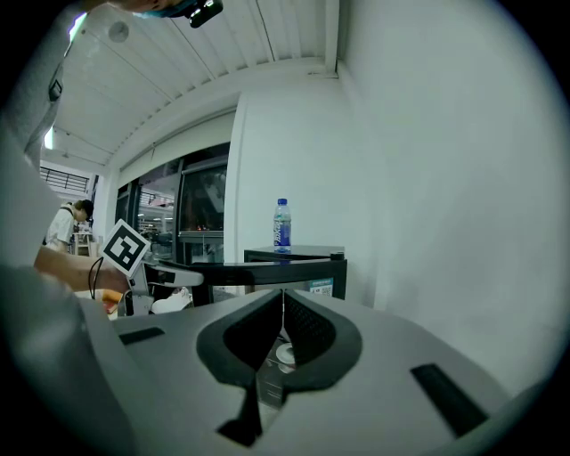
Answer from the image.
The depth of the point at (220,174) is 1.337 meters.
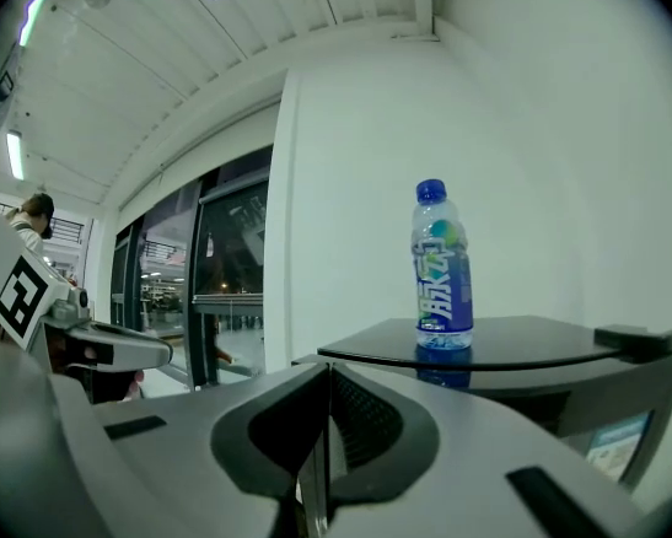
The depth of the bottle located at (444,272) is 0.187 meters.
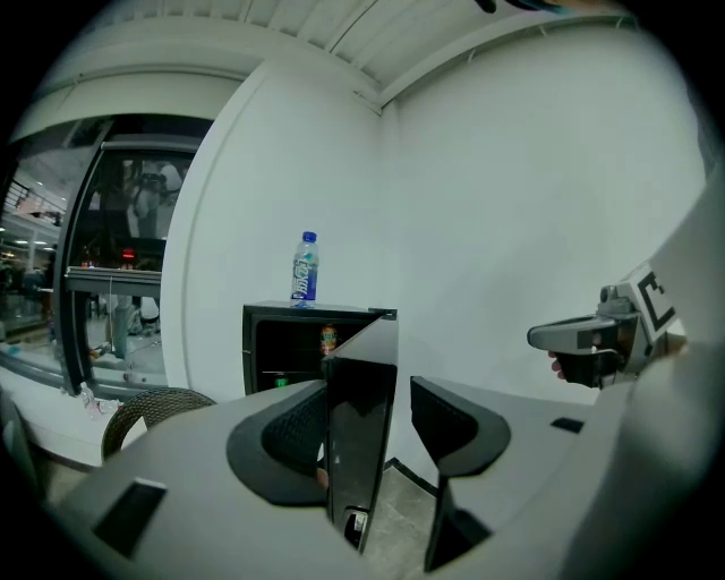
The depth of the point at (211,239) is 0.537 meters.
